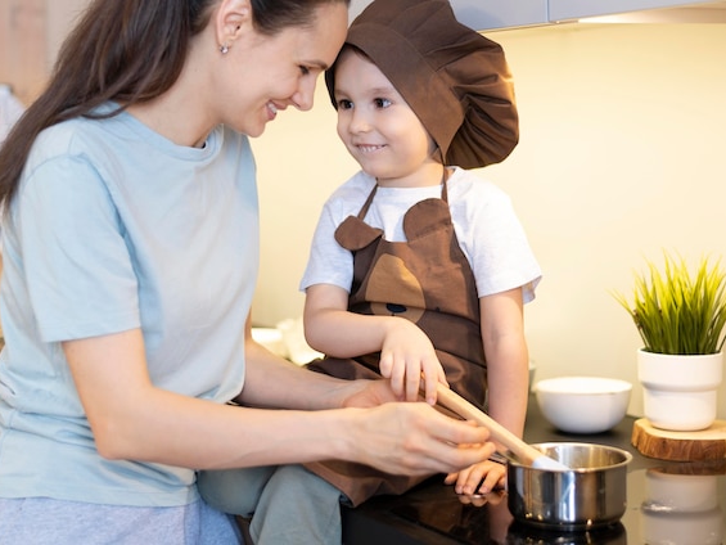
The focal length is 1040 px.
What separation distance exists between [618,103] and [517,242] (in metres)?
0.41

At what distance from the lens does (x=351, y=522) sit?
1.14m

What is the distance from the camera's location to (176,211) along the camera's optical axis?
45.0 inches

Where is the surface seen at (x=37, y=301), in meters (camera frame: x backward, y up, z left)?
(-1.02, -0.03, 0.32)

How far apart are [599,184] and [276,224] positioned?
91 centimetres

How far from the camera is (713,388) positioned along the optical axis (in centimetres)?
142

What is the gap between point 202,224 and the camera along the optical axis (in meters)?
1.18

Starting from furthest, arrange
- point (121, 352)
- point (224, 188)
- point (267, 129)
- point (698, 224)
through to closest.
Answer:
point (267, 129) > point (698, 224) > point (224, 188) > point (121, 352)

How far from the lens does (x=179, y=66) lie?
111 cm

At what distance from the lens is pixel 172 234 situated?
113cm

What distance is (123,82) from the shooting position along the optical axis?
3.62 ft

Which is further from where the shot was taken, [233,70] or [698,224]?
[698,224]

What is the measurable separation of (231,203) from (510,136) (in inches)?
15.3

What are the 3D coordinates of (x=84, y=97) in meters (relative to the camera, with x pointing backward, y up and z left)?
(-1.11, 0.19, 0.30)

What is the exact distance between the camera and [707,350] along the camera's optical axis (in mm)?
1421

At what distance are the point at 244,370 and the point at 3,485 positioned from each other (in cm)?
33

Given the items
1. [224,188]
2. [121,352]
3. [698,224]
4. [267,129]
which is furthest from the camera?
[267,129]

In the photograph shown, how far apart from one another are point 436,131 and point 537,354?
1.90ft

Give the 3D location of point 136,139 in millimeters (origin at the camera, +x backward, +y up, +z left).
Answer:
(-1118, 142, 242)

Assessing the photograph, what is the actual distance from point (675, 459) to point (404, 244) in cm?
46

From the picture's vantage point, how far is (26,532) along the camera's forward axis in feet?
3.58

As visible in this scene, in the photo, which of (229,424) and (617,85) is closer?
(229,424)

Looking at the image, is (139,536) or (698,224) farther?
(698,224)
